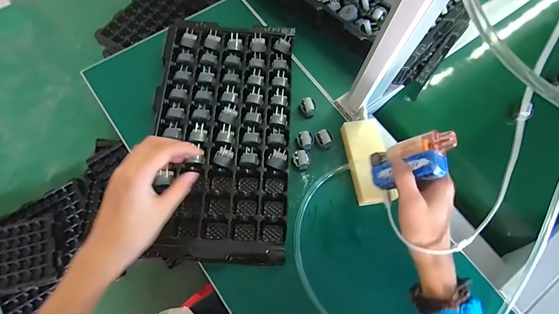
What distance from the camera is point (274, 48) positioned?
486mm

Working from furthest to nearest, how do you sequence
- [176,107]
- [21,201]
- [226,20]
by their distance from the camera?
[21,201], [226,20], [176,107]

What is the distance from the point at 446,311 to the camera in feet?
0.983

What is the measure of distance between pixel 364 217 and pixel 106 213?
1.033 ft

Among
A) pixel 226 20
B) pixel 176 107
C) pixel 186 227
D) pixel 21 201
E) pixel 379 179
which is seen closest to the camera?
pixel 379 179

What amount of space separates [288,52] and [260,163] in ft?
0.629

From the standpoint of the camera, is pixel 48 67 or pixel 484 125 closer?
pixel 484 125

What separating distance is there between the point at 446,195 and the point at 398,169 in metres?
0.053

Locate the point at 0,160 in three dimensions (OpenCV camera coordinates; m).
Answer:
(-1.080, 0.012, 1.183)

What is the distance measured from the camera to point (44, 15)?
149.5 cm

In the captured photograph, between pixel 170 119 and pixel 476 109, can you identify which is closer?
pixel 170 119

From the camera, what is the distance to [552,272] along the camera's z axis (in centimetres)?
41.2

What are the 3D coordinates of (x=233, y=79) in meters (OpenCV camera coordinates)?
(-0.070, -0.117, 0.464)

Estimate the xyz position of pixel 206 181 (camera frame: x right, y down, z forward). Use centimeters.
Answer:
(-9.8, 3.2, 41.0)

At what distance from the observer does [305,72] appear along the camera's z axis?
1.614 ft

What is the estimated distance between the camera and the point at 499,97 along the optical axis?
1.504 feet

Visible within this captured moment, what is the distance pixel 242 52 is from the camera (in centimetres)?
48.2

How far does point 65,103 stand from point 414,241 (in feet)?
4.673

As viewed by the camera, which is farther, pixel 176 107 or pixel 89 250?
pixel 176 107

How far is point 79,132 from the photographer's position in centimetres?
122.8

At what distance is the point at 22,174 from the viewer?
118.1 cm

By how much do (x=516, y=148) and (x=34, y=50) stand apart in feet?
6.241

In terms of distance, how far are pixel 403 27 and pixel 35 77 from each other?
174.1 centimetres
